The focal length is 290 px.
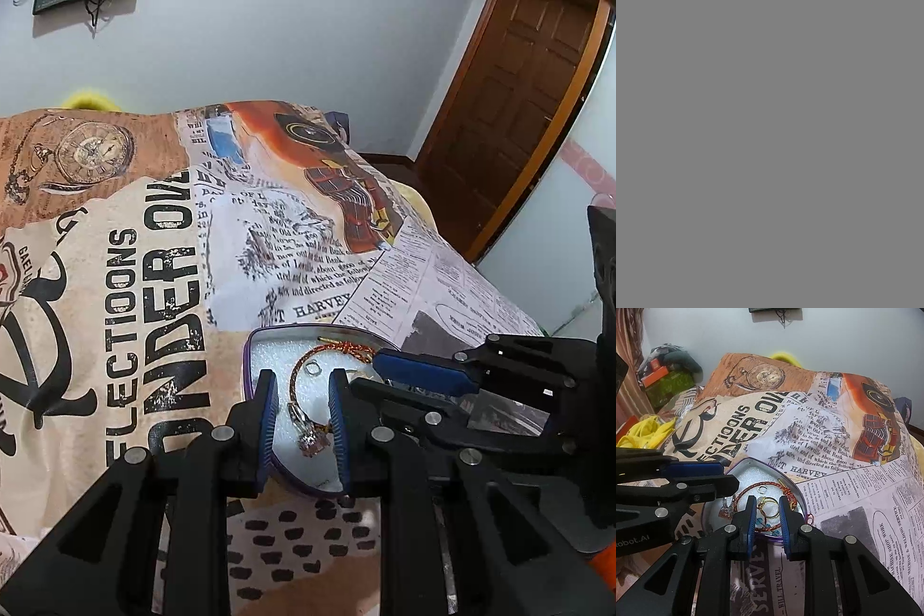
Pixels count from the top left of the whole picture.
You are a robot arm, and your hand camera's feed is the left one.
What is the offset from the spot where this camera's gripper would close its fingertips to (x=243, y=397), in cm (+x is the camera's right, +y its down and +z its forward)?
(-3.5, 1.7, 2.6)

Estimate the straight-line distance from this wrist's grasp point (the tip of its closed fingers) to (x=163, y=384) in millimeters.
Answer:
75

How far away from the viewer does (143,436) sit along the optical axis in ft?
0.39

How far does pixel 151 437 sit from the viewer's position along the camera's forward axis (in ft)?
0.40

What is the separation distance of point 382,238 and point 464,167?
172.5 centimetres

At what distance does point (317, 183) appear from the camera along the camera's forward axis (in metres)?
0.40

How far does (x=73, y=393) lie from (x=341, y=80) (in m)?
1.62

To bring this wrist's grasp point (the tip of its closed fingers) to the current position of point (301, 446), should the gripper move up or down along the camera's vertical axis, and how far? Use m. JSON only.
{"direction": "down", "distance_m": 0.035}

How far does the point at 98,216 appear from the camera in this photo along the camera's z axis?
180 mm

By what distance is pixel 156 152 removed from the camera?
0.35 m

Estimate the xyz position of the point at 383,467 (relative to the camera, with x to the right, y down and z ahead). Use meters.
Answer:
(0.020, 0.043, 0.068)

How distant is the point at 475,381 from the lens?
119 millimetres

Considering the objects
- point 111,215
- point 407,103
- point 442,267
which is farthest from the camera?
point 407,103

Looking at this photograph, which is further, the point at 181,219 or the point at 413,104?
the point at 413,104

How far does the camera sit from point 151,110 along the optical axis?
84.9cm

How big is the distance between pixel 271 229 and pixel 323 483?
190 mm

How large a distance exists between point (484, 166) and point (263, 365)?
187.9cm

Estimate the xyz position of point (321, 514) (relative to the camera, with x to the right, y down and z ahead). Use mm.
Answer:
(8, 112, 129)

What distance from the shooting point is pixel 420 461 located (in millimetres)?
65

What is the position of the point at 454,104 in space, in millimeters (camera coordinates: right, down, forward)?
(964, -1322, 1380)

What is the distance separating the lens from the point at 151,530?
4.9 cm

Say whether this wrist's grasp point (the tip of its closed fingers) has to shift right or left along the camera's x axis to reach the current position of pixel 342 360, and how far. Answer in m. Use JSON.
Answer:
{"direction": "right", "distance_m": 0.022}

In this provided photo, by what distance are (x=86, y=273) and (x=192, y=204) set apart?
0.11 metres

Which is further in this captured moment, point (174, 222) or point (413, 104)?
point (413, 104)

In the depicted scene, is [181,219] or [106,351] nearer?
[106,351]

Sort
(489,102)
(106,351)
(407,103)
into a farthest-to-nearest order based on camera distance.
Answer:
(407,103), (489,102), (106,351)

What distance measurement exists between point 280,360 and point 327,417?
42 millimetres
